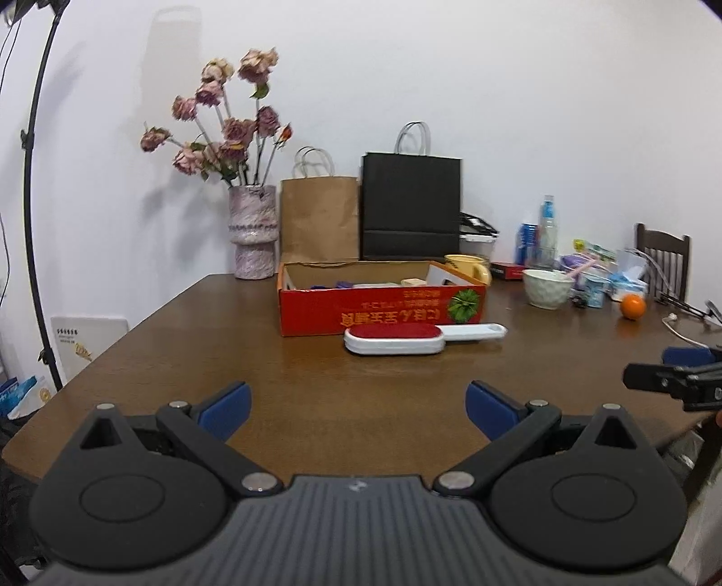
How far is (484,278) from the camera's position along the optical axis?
69.5cm

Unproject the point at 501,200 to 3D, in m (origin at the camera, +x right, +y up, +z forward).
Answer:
(0.434, 0.307, 0.934)

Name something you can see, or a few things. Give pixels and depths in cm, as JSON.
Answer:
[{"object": "black bag", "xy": [410, 205], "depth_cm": 81.3}, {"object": "brown bag", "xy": [319, 221], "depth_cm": 84.9}, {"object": "red cardboard box", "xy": [379, 309], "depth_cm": 49.4}]

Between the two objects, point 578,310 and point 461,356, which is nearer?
point 461,356

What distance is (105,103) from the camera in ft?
2.386

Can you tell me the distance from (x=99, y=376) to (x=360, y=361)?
1.123 ft

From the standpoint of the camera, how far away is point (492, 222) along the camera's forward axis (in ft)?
3.127

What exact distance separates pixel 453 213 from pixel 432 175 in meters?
0.111

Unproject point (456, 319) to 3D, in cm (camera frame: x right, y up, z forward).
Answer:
(15.6, -3.0, 52.9)

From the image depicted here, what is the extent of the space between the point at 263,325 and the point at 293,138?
22.97 inches

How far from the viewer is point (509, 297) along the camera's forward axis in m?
0.720

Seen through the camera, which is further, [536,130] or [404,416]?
[536,130]

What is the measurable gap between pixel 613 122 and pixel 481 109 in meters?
0.599

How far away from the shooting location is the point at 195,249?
905 mm

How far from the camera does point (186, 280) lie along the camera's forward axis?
3.045 ft

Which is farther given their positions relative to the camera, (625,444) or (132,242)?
(132,242)

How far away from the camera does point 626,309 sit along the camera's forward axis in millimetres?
571

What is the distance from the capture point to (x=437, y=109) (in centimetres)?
84.6
